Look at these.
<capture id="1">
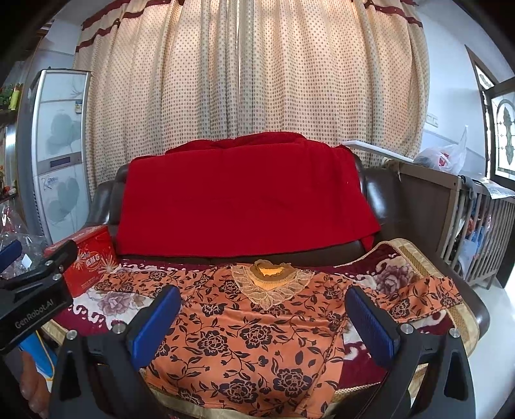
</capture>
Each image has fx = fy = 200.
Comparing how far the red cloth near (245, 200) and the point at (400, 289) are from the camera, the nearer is the point at (400, 289).
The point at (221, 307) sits 49.1 cm from the camera.
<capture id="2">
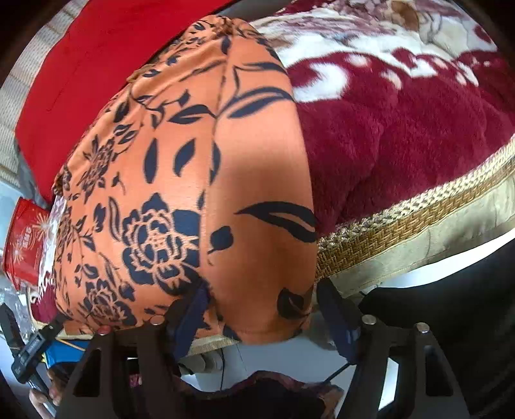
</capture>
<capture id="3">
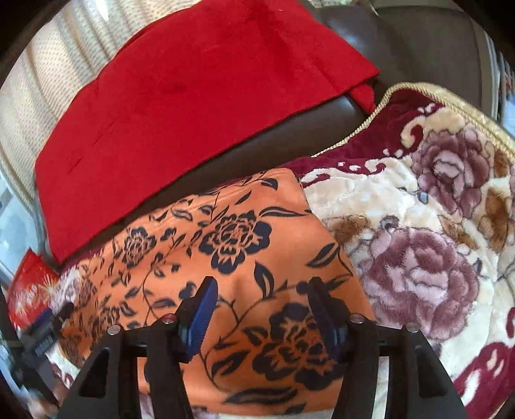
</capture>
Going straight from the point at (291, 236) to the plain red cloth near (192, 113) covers 33.9 cm.
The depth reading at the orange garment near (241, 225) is 20.8 cm.
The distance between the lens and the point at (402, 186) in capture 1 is 85.2 cm.
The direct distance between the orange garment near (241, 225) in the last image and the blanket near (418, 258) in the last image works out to 19.0 cm.
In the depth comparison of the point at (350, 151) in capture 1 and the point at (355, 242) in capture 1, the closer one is the point at (355, 242) in capture 1.
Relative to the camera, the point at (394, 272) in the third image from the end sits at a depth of 56.4 cm.
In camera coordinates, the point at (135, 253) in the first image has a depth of 72.5 cm.
